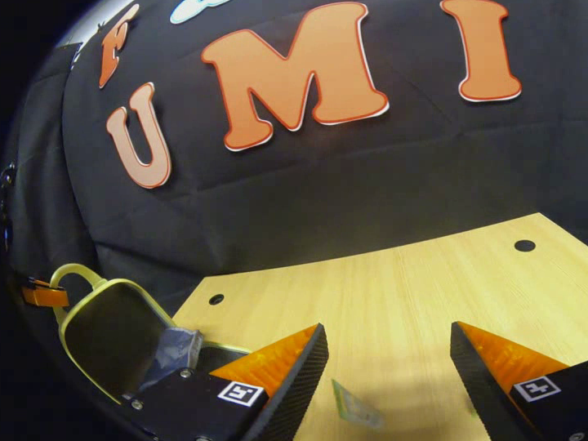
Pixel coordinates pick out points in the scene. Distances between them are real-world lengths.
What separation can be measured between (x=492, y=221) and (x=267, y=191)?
0.587m

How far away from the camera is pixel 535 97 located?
0.339m

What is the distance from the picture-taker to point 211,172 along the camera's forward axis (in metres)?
0.632

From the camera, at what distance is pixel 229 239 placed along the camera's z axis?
2.424 feet

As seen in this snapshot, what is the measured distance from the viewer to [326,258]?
714 millimetres

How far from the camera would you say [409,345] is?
36.6 cm

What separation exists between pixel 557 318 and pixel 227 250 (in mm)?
810

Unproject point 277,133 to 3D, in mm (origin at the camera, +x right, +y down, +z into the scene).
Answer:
(-46, -209, 545)

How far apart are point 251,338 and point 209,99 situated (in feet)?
1.970

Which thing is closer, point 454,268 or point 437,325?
point 437,325

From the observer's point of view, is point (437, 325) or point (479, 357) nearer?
point (479, 357)

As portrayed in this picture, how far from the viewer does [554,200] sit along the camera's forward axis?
0.451m

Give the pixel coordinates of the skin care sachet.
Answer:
(356,406)

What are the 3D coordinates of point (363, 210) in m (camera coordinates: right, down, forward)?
(0.162, -0.027, 0.606)

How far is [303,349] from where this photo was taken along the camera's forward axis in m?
0.127

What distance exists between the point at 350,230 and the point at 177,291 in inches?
26.82

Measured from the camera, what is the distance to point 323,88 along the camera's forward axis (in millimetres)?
468

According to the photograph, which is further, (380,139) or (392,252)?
(392,252)
